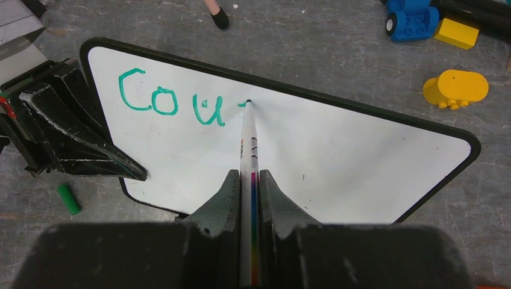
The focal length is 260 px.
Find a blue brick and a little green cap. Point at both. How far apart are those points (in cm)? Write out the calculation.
Blue brick: at (413, 21), depth ≈ 34.7 cm
Little green cap: at (68, 198), depth ≈ 34.3 cm
Difference across the image ≈ 51.8 cm
Depth difference = 34.7 - 34.3 = 0.4 cm
Total distance = √(difference across the image² + depth difference²) = √(51.8² + 0.4²) = 51.8 cm
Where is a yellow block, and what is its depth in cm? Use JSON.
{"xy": [455, 88], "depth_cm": 32.7}
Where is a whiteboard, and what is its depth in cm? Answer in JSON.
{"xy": [337, 162], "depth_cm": 21.4}
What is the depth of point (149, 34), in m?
0.372
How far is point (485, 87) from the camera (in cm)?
32.6
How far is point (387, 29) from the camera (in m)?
0.362
